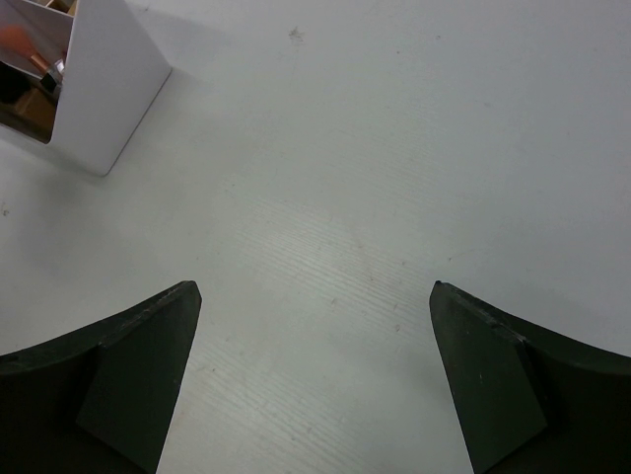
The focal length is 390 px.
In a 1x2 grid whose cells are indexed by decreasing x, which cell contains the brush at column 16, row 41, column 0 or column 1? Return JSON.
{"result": "column 1"}
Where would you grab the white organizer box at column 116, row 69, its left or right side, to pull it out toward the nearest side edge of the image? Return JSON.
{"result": "left"}
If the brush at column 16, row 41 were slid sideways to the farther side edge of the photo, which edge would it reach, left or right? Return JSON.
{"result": "right"}
